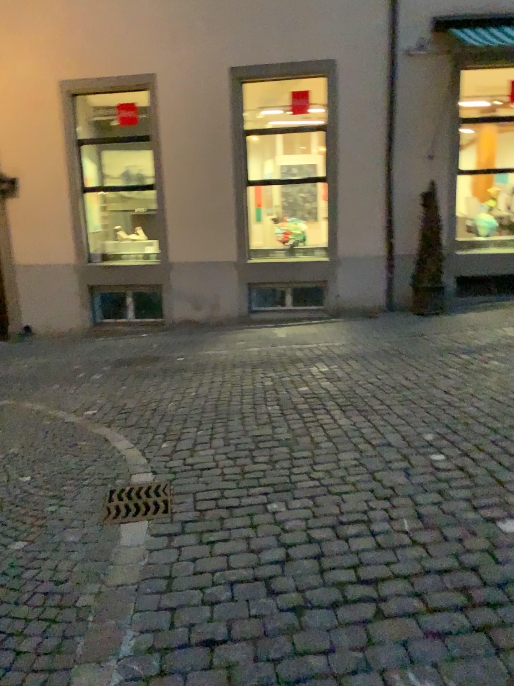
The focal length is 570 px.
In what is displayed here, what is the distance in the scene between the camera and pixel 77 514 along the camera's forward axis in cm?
318

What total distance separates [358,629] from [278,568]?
528 millimetres

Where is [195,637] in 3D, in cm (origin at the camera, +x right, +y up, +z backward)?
(-23, -113, -212)

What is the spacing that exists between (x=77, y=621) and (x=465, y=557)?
5.43 feet

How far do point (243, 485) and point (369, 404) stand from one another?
1.81m

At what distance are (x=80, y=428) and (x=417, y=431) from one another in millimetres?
2739

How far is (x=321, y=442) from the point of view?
13.7 feet

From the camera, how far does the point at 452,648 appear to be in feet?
6.41

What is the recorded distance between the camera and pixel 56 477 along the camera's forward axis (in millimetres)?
3744

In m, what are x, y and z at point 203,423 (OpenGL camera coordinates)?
(-0.44, -0.75, -4.81)

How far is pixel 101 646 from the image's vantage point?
2.11 metres

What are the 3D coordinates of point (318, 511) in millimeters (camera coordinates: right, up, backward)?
(338, -949, -3051)

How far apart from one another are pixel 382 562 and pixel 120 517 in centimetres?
145

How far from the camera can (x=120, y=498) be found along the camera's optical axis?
3371 mm

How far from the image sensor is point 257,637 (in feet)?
6.87

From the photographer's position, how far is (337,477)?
3504 millimetres

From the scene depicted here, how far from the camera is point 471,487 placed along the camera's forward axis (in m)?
3.17
